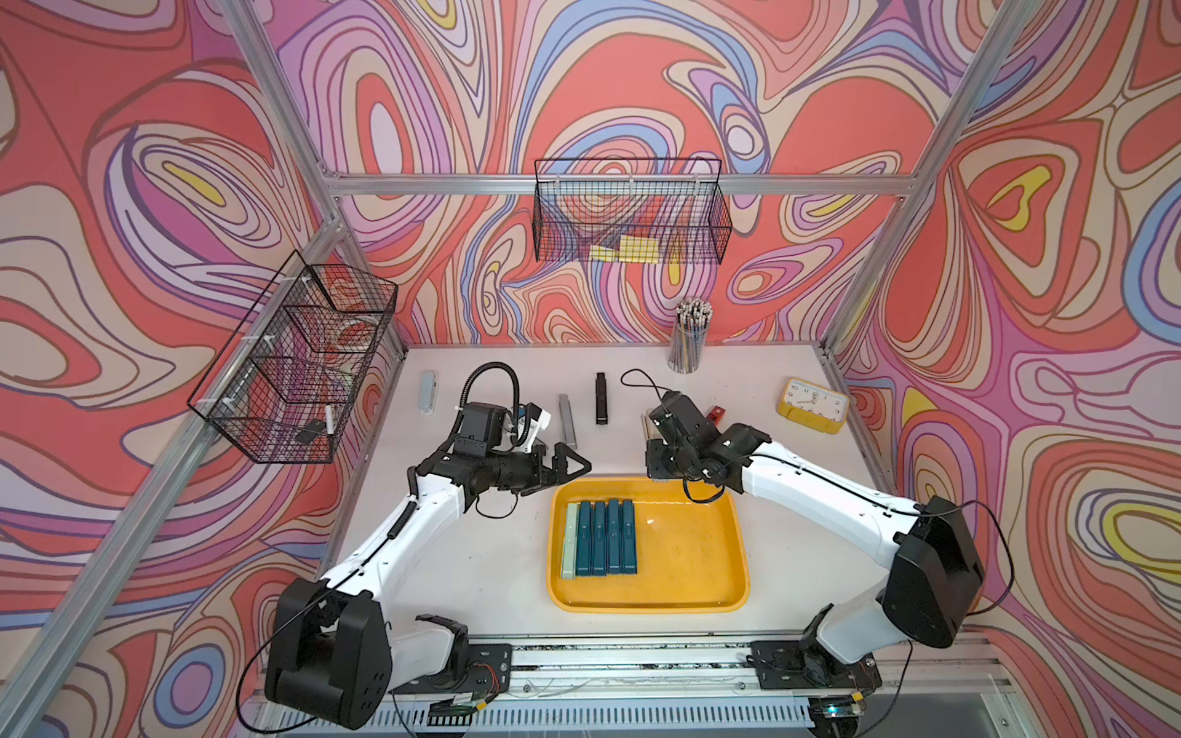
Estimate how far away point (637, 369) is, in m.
0.661
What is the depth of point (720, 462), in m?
0.580
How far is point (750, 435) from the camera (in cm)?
59.4
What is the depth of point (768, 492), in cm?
55.3
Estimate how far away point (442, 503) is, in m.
0.542
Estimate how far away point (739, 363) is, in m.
1.204
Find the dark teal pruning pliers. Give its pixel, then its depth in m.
(584, 508), 0.910 m
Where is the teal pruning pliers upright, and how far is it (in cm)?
(628, 523), 86.9 cm
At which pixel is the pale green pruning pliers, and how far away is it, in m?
(571, 512), 0.892 m
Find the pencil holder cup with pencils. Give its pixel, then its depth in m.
(694, 315), 1.038 m
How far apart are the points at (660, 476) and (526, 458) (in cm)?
22.3
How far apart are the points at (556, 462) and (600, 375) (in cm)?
45.8
